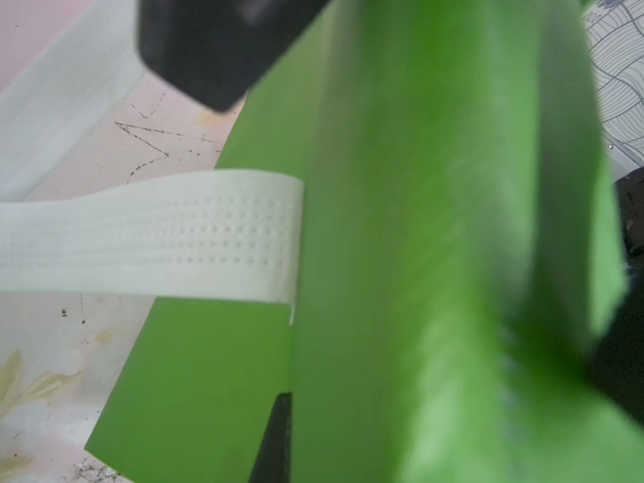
> the camera and the point at <280, 421> more than 4 in apart? (yes/no)
no
> For the log: distance between the point at <279, 446> and the point at <86, 370>, in inches?
Estimated: 7.7 in.
> Tell me how much more distant the point at <71, 412> is than the point at <279, 446>. (Unit: inches)
Something like 4.6 in.
